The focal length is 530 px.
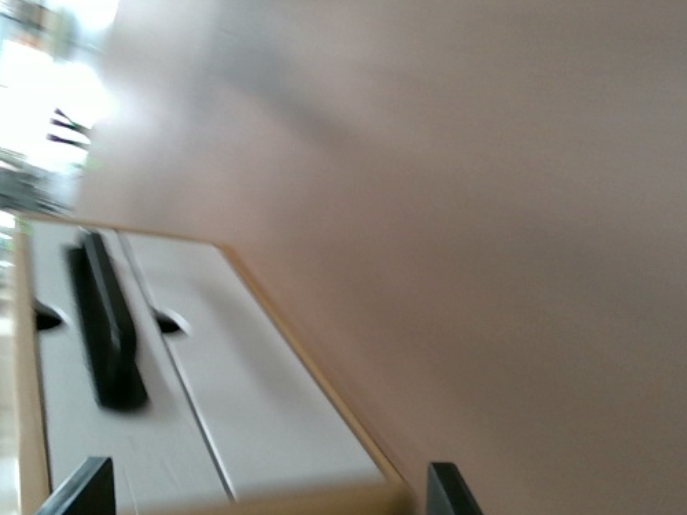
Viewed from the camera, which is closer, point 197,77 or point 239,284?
point 239,284

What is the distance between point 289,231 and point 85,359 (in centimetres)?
21.1

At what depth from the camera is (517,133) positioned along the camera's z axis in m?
0.289

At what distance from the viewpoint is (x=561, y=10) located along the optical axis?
0.912 feet

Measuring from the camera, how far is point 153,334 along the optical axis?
35.9cm

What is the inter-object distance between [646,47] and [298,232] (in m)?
0.282

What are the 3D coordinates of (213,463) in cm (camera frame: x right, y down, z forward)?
(-6.8, 10.8, 26.9)

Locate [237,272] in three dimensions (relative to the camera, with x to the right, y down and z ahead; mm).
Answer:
(-105, 15, 516)

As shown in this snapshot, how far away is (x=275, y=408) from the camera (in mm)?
335

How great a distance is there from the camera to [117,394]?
0.943ft

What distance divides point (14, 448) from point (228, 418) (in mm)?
113

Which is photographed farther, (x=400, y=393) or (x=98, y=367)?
(x=400, y=393)

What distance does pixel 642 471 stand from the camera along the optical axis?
0.218 meters

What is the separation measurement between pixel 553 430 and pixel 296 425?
151 millimetres

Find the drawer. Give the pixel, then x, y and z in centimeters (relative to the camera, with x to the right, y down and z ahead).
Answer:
(162,401), at (-10.5, 8.4, 29.8)

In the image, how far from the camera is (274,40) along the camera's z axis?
54.1 cm

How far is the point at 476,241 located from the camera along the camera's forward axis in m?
0.301

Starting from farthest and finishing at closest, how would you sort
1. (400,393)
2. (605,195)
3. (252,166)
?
(252,166), (400,393), (605,195)
